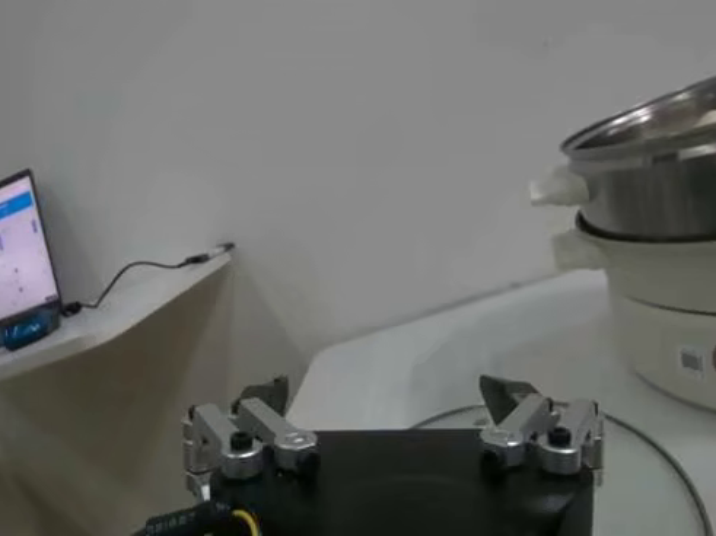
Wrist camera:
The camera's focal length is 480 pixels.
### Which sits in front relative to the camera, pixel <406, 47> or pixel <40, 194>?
pixel <406, 47>

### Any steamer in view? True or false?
true

